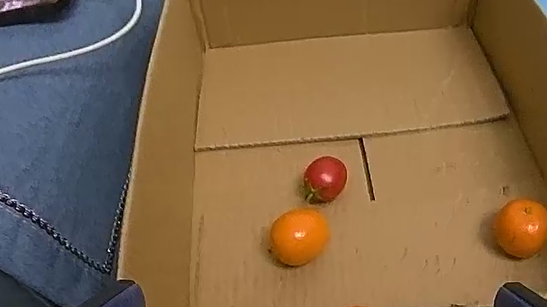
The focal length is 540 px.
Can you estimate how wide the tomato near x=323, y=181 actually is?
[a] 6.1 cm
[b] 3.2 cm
[b]
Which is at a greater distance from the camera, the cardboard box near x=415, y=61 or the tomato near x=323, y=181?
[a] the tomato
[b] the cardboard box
[b]
